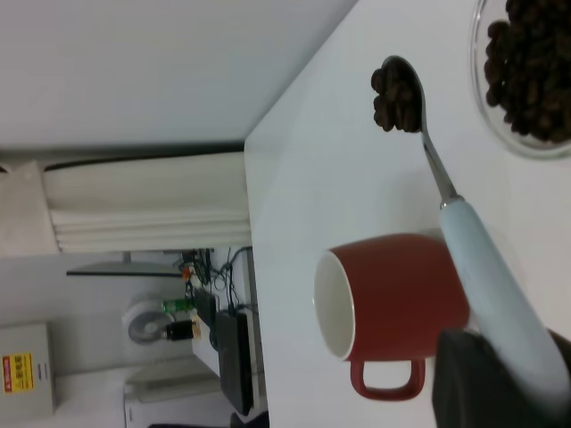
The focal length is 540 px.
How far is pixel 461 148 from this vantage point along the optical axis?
37.0cm

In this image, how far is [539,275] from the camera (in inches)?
12.25

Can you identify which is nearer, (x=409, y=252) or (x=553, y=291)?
(x=553, y=291)

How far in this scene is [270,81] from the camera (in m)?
0.711

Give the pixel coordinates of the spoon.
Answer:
(482, 259)

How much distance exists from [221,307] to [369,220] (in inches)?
49.27

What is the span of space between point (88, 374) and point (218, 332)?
4.962 feet

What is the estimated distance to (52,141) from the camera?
89.3 centimetres

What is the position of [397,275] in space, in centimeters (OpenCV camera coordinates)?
(7.6, 3.7, 35.5)

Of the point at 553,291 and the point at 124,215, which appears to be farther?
the point at 124,215

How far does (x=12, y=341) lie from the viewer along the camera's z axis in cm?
262.7

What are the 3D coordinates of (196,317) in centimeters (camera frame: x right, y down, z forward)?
(-34.9, 41.2, 226.4)

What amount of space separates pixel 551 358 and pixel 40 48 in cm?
60.4

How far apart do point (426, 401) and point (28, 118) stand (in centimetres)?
65.7

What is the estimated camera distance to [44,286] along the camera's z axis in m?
2.747

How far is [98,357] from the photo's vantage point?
2827mm

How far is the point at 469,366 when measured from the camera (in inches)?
4.10

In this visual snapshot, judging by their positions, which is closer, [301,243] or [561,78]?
[561,78]
